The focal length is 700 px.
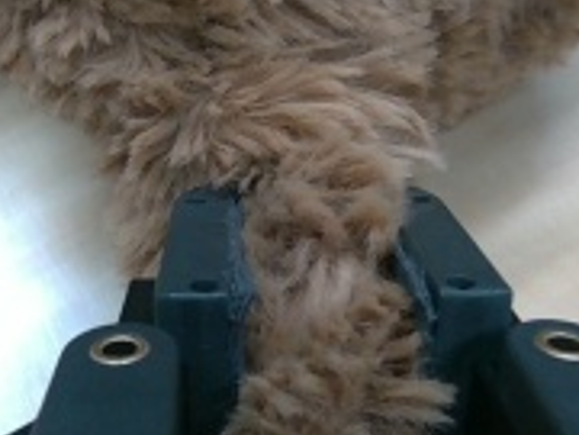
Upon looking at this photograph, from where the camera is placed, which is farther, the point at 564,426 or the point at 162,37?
the point at 162,37

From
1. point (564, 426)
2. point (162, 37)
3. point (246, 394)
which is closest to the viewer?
point (564, 426)

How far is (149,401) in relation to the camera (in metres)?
0.066

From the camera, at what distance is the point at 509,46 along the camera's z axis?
5.73 inches

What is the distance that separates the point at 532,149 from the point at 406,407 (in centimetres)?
10.5

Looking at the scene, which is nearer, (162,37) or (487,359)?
(487,359)

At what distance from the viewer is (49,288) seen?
14.4 cm

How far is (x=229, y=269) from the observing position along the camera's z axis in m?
0.085

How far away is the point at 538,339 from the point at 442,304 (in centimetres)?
1.1

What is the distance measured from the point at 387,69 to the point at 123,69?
43 millimetres

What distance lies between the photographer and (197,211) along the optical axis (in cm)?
10.0

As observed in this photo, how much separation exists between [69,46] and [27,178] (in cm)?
5.3

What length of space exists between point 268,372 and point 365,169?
0.033 meters

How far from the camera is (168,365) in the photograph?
72 mm

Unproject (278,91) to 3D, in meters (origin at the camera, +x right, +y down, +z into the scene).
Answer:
(-0.002, -0.019, 0.111)

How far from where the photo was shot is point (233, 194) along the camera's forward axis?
10.5 cm

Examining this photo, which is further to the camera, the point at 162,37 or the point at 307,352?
the point at 162,37

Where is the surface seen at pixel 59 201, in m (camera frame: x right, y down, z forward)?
(-0.052, -0.003, 0.155)

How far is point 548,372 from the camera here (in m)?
0.072

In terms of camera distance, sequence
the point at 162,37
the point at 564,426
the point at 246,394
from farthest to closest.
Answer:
the point at 162,37
the point at 246,394
the point at 564,426

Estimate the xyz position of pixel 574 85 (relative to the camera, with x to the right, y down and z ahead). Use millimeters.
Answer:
(72, -33, 184)

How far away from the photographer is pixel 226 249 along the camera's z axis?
89mm
